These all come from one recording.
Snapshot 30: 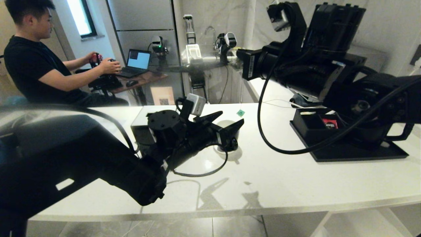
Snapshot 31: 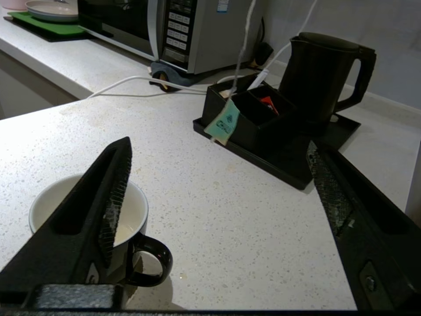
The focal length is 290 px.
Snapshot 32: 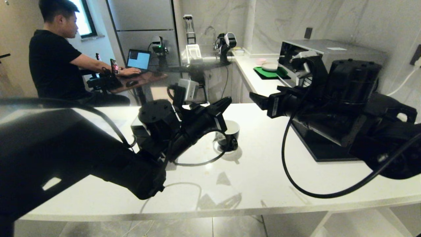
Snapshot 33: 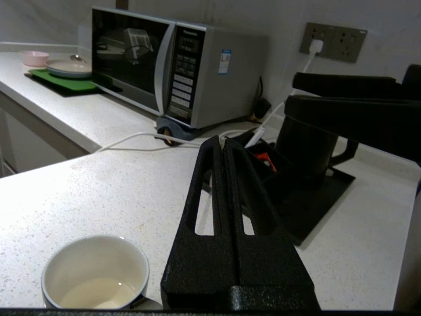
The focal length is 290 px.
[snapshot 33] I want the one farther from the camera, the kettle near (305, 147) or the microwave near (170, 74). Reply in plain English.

Ranking the kettle near (305, 147) and the microwave near (170, 74) by depth, the farther comes out as the microwave.

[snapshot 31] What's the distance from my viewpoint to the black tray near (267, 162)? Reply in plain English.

From the lens, the black tray near (267, 162) is about 0.482 m away.

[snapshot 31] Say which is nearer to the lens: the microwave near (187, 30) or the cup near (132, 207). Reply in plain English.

Comparing how far the microwave near (187, 30) and the cup near (132, 207) are from the camera, the nearer is the cup.

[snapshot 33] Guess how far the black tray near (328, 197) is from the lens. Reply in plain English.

The estimated depth of the black tray near (328, 197) from the camera is 0.624 m.

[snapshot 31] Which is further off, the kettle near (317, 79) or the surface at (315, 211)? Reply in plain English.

Seen from the camera, of the kettle near (317, 79) and the surface at (315, 211) the further one is the kettle near (317, 79).

